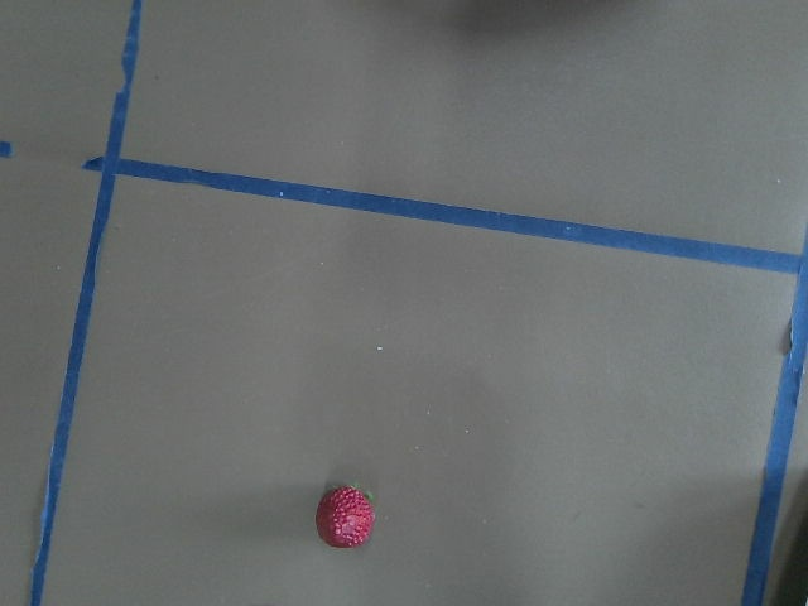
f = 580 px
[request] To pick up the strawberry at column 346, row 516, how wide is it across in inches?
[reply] approximately 1.2 inches
